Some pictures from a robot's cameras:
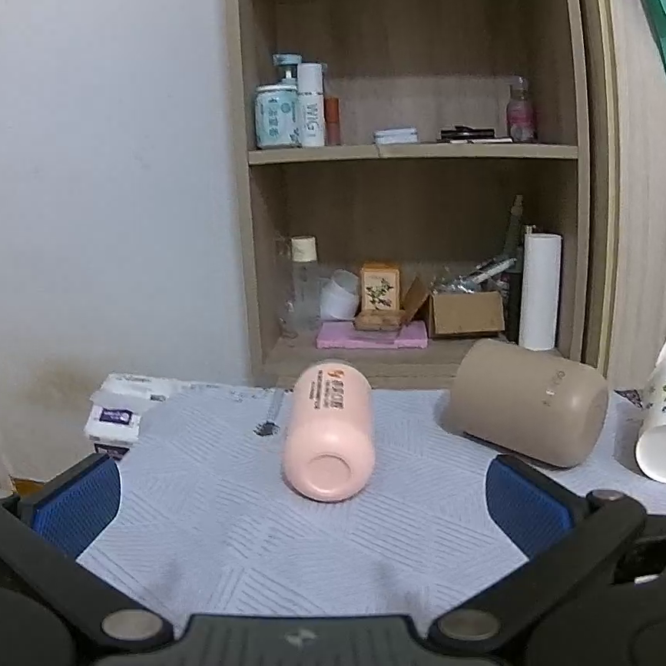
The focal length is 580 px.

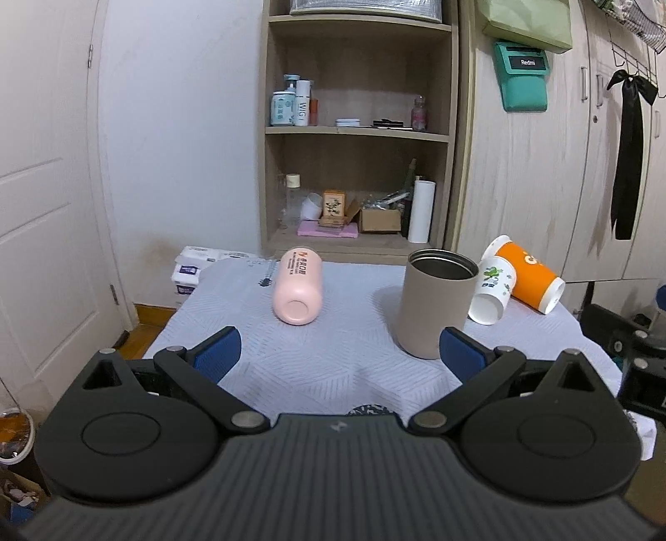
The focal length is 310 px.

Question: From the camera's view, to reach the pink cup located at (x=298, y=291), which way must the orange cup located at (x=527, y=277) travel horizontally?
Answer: left

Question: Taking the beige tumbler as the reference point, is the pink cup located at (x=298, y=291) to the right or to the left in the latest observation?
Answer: left

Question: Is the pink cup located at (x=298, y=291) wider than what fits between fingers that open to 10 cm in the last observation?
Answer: no

